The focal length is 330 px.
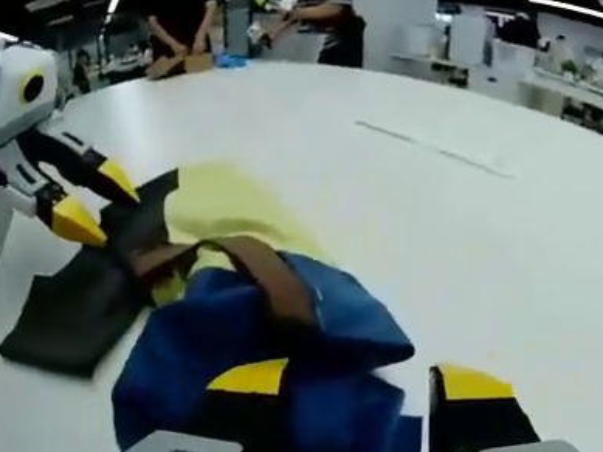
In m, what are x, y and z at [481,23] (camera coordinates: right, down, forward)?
(1.255, -1.490, 1.801)

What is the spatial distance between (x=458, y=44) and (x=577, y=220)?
7.889 ft

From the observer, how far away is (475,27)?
1852 mm

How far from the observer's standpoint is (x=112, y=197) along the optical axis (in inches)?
8.51

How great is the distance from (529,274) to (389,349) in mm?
143

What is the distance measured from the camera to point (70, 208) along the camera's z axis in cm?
20.5

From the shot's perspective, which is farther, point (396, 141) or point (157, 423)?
point (396, 141)

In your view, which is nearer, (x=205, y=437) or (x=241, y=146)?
(x=205, y=437)

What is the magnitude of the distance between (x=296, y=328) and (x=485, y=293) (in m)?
0.14

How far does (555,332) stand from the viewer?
0.508 ft

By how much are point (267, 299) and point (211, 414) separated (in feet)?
0.21

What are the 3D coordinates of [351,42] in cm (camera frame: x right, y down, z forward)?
(24.4, -101.5, 160.3)

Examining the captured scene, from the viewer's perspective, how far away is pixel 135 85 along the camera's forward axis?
4.167ft

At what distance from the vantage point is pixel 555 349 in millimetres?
145

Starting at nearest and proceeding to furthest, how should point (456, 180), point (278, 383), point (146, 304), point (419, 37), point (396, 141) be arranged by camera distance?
point (278, 383) → point (146, 304) → point (456, 180) → point (396, 141) → point (419, 37)

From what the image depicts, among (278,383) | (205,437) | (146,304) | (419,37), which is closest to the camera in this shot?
(205,437)

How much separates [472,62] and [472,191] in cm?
230.2

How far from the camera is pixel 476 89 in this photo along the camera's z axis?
1.97 metres

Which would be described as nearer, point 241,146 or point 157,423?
point 157,423

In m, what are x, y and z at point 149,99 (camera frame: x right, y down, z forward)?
(-0.478, -0.374, 0.881)

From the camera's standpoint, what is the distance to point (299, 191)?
328 mm

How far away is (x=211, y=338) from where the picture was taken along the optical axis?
0.420 feet

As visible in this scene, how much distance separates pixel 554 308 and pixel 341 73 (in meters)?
1.02
